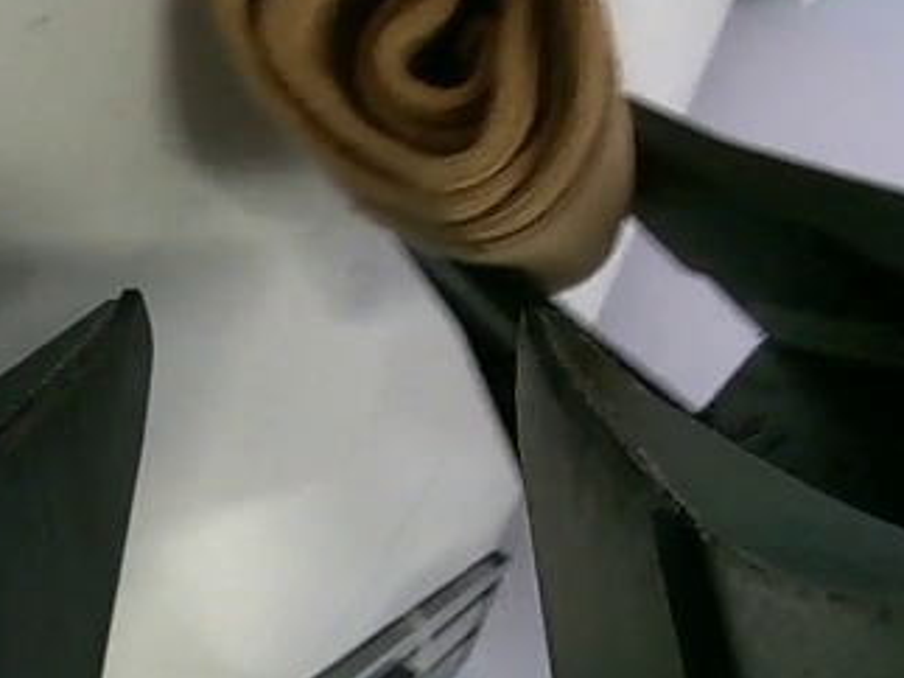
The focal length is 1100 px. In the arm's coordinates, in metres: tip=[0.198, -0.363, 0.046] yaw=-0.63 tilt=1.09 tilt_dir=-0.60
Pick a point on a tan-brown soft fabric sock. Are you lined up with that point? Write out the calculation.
Tan-brown soft fabric sock: at (412, 7)
Going straight down, the gripper lands at: (131, 232)
Gap right in the picture ≈ 0.026 m
Gap up in the picture ≈ 0.035 m
Picture right, in the arm's axes = (cos(yaw), sin(yaw)) = (cos(-0.63), sin(-0.63)) = (0.808, -0.589)
Picture up, in the arm's axes = (-sin(yaw), cos(yaw)) = (0.589, 0.808)
Move = gap right × picture right + gap up × picture up = 0.026 × (0.808, -0.589) + 0.035 × (0.589, 0.808) = (0.042, 0.013) m
Goal = tip + move = (0.198, -0.363) + (0.042, 0.013) = (0.240, -0.350) m
Distance to move = √(0.042² + 0.013²) = 0.044 m
Lined up (within 0.02 m)? 0.044 ≥ 0.02, so no
